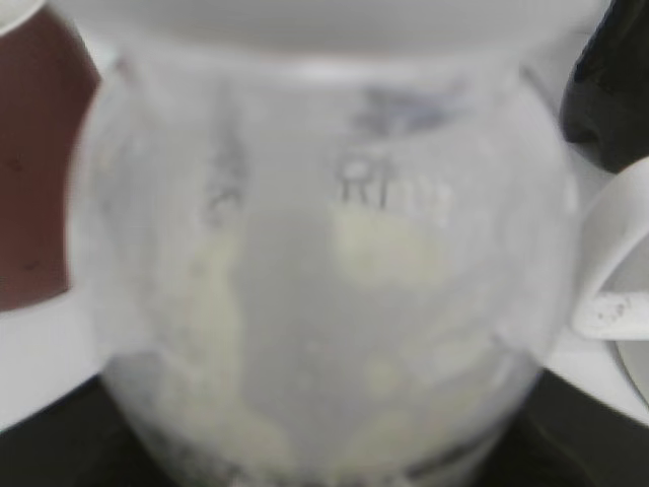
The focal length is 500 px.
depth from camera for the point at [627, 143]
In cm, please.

Close to 19.9 centimetres.

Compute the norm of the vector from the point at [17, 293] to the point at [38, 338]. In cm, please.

Estimated: 1.5 centimetres.

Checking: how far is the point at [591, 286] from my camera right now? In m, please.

Somewhere near 0.114 metres.

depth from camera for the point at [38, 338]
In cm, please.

The point at [38, 338] sits about 15.1 centimetres away.

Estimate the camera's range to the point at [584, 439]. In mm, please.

That's 65 millimetres.

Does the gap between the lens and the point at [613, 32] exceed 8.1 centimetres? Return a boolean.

true

